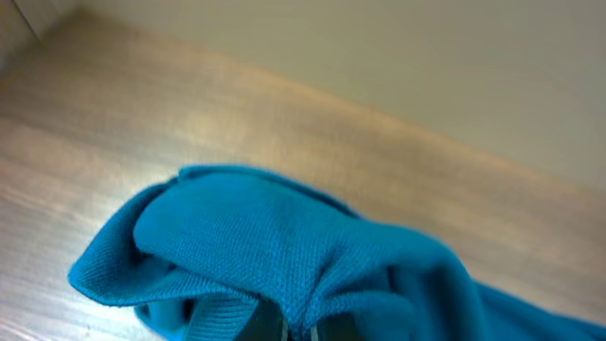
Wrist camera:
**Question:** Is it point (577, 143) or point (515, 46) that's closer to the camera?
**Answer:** Point (515, 46)

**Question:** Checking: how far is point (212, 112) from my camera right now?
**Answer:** 53.4 centimetres

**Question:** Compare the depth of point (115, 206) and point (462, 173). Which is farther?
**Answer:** Point (462, 173)

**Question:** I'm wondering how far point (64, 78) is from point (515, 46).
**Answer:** 70.4 centimetres

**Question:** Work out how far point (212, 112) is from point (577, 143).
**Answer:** 61.8 centimetres

